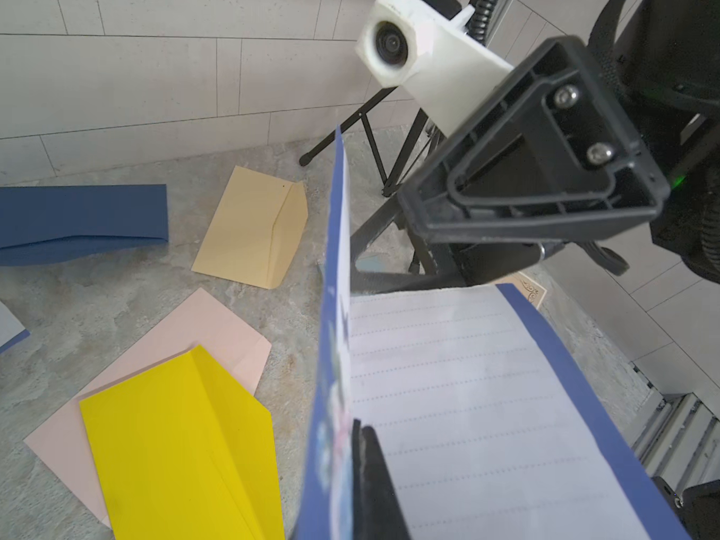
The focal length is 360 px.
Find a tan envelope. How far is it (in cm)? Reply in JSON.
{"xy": [250, 228], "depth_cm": 55.7}
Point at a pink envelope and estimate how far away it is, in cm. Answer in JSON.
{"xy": [189, 334], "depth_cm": 43.8}
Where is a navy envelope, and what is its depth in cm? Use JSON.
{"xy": [70, 220], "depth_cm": 47.5}
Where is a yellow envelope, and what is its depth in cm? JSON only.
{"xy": [179, 454], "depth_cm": 36.5}
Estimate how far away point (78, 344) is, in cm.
39.7
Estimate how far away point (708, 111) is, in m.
0.145
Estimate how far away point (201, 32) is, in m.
0.505
